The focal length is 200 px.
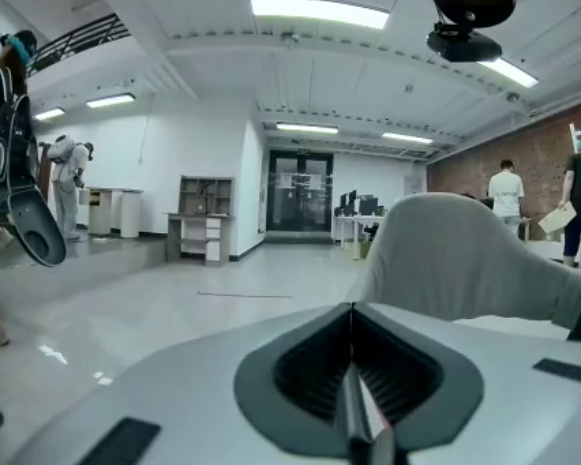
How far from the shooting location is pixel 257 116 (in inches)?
150.28

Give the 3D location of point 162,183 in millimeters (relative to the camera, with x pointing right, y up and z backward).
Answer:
(-2191, 759, -3371)

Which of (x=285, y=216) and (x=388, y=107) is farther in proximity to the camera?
(x=285, y=216)

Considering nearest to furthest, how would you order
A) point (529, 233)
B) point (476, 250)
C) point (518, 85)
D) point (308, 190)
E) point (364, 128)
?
point (476, 250)
point (518, 85)
point (529, 233)
point (364, 128)
point (308, 190)

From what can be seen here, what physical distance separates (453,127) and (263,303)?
5014 millimetres

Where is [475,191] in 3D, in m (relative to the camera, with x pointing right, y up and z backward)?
(4.142, 0.841, -3.417)

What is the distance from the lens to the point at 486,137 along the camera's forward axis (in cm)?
280.0

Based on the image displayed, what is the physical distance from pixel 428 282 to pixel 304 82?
3.50 metres

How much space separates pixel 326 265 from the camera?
325.0 cm

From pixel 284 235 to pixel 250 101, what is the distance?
2858mm

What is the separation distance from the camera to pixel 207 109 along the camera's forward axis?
128.88 inches

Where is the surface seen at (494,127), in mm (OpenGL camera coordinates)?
(4078, 2111, -2544)

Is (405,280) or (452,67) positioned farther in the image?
(452,67)

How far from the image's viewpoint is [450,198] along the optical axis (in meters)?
0.33

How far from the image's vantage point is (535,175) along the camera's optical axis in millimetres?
1871

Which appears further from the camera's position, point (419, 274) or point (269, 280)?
point (269, 280)

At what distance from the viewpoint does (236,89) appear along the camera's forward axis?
3178mm

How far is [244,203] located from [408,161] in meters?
4.11

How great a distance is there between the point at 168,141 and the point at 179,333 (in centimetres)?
329.9

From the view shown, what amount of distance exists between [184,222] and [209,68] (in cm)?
237.5

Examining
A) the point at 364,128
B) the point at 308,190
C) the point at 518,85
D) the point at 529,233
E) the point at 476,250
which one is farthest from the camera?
the point at 308,190

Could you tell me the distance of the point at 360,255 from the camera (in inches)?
144.92

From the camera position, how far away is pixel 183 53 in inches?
80.52
